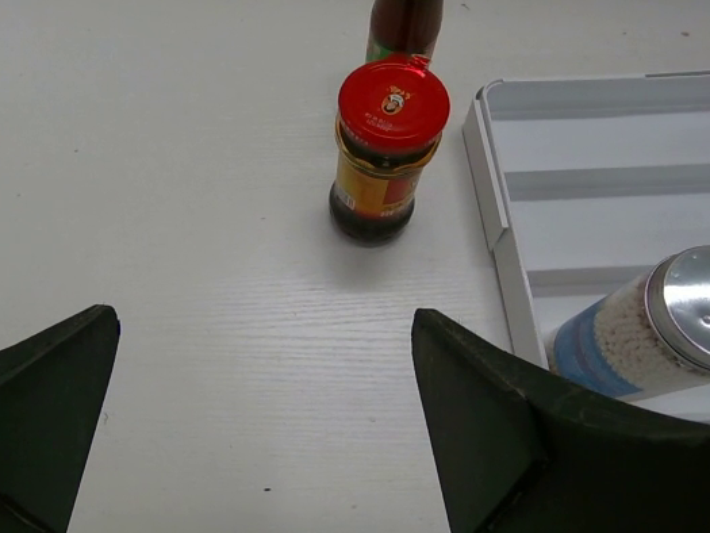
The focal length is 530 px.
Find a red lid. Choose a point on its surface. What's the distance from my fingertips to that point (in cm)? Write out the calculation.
Where the fingertips would meet: pixel (261, 319), depth ≈ 14.9 cm
Red lid: pixel (394, 104), depth ≈ 30.8 cm
Forward = object depth − fingertip depth = 30.8 − 14.9 = 15.9 cm
Right of the fingertips ≈ 7.2 cm
Down from the fingertips ≈ -10.7 cm
Distance = √(forward² + right² + down²) = √(15.9² + 7.2² + (-10.7)²) = 20.5 cm
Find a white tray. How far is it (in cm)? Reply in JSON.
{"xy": [598, 172], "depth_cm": 41.6}
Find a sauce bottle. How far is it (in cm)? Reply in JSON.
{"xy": [409, 3], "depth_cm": 36.0}
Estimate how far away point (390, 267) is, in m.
0.41
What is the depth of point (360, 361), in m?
0.38
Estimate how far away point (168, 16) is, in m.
0.53
